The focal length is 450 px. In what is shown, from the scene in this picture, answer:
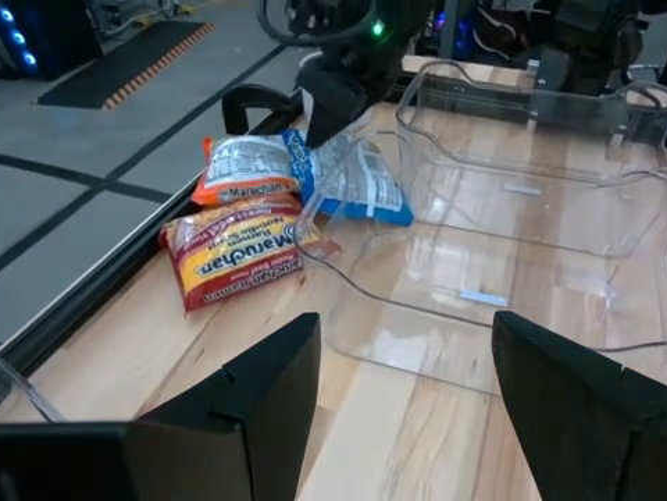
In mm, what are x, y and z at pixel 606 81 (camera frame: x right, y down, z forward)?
(336, -208, 530)

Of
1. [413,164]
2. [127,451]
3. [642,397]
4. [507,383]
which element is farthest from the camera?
[413,164]

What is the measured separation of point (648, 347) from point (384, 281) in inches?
8.99

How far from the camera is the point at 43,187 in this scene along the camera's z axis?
2.302 m

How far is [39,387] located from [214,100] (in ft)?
9.420

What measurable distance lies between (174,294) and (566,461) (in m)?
0.399

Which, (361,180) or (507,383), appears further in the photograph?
(361,180)

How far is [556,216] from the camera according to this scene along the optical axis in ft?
1.572

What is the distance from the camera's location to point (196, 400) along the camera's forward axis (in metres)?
0.066

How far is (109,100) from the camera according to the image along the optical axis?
3.012 m

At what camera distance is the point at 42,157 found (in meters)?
2.519

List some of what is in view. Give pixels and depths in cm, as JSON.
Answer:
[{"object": "orange packet", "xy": [246, 167], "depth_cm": 48.1}, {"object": "red-and-yellow packet", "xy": [238, 251], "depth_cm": 41.0}]

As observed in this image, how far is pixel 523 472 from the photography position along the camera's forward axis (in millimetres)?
291

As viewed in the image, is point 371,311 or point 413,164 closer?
point 371,311

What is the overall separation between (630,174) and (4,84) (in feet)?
12.949

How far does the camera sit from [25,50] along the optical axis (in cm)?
321.4

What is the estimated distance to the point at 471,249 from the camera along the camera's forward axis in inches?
17.69

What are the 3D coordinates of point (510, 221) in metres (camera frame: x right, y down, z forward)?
(0.192, -0.031, 0.476)
